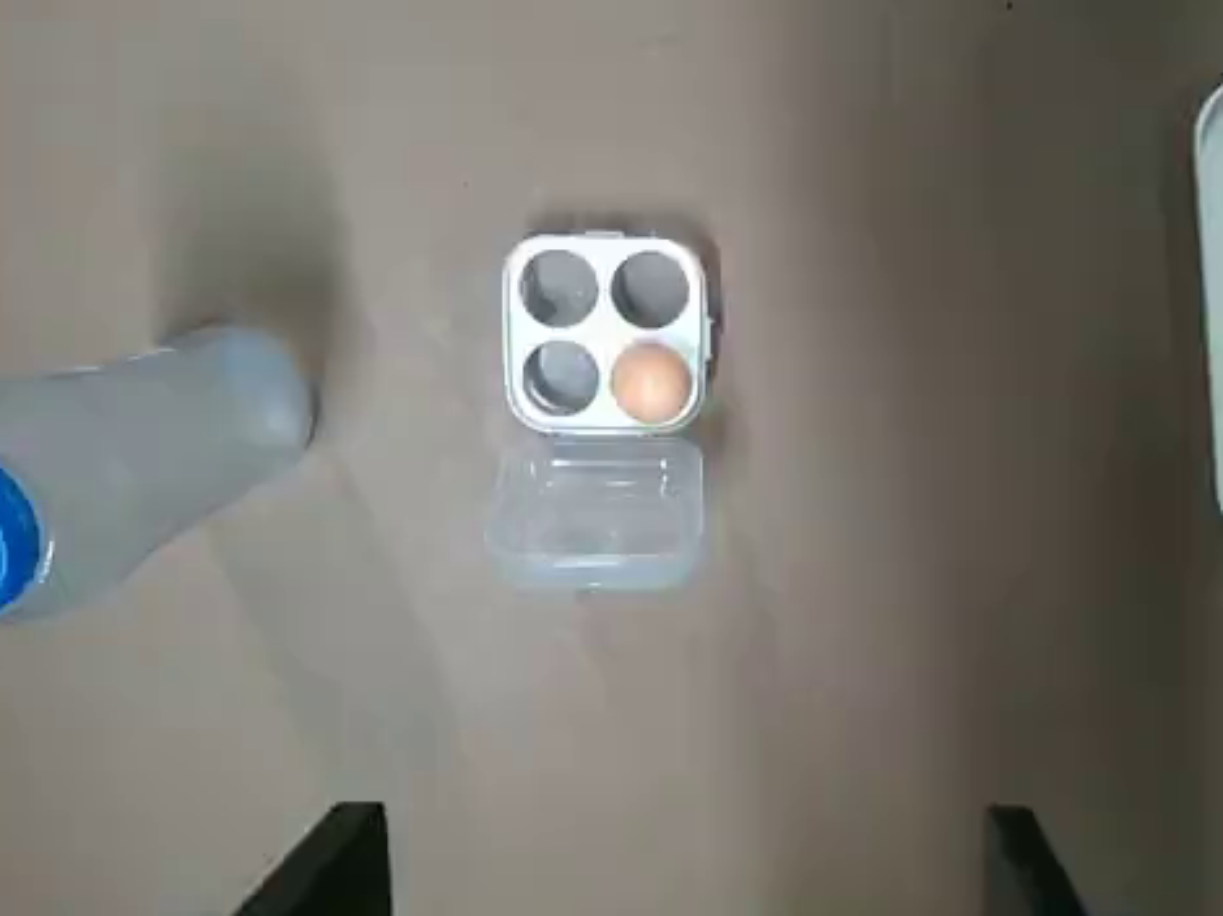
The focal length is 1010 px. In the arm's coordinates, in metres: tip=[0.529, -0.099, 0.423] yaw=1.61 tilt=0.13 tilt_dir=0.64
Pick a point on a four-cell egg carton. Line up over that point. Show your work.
Four-cell egg carton: pixel (599, 503)
Spot straight below the gripper: (686, 416)
Error right in the picture ≈ -0.045 m
Error up in the picture ≈ -0.039 m
Picture right, in the arm's axes = (cos(yaw), sin(yaw)) = (cos(1.61), sin(1.61)) = (-0.039, 0.999)
Picture up, in the arm's axes = (-sin(yaw), cos(yaw)) = (-0.999, -0.039)
Move = error right * picture right + error up * picture up = -0.045 * (-0.039, 0.999) + (-0.039) * (-0.999, -0.039) = (0.041, -0.043) m
New position = tip + move = (0.529, -0.099) + (0.041, -0.043) = (0.570, -0.142) m
Length of the move = sqrt(0.041^2 + (-0.043)^2) = 0.059 m
Lined up before moving (within 0.02 m)? 0.059 >= 0.02, so no
